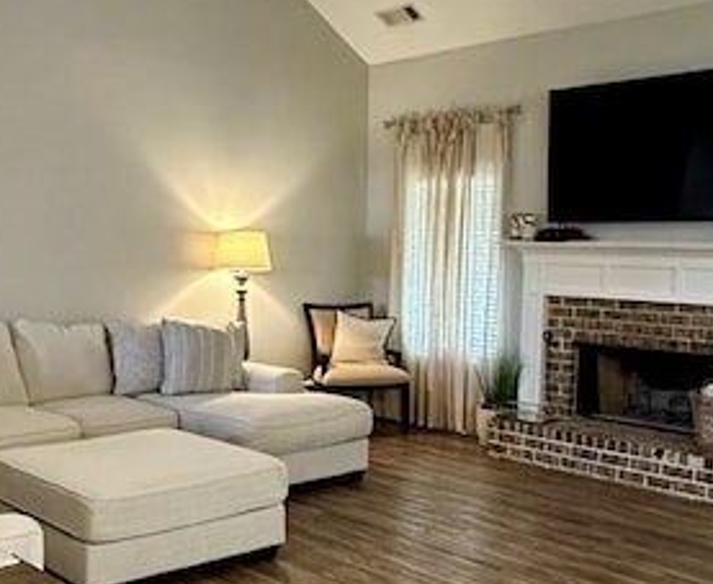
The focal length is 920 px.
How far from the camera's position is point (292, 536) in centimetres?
444

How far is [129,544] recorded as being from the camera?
11.7ft

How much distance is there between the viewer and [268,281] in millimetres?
6917

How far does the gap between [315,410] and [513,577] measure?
154cm

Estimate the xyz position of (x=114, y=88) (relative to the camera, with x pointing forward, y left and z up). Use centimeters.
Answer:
(586, 159, 133)

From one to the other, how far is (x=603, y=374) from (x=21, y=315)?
12.5ft

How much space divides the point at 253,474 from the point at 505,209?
3.34 meters

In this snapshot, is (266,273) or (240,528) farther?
(266,273)

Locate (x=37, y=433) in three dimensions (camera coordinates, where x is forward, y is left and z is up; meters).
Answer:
(4.54, 1.62, -0.72)

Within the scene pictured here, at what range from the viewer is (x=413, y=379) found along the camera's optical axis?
7.16 m

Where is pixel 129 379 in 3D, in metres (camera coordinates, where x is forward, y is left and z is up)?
(5.55, 1.40, -0.54)

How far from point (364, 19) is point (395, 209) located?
1.48 m

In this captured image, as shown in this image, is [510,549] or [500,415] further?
[500,415]

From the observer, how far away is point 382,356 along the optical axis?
6.77 m

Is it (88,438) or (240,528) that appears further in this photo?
(88,438)

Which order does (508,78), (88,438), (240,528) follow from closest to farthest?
(240,528) → (88,438) → (508,78)

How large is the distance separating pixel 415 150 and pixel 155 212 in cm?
213

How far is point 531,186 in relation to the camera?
258 inches

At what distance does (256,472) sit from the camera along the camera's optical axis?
4.00 meters

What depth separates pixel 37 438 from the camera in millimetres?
4526

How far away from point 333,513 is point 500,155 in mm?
3006

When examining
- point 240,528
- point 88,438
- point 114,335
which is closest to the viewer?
point 240,528

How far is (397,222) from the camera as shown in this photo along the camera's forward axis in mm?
7261
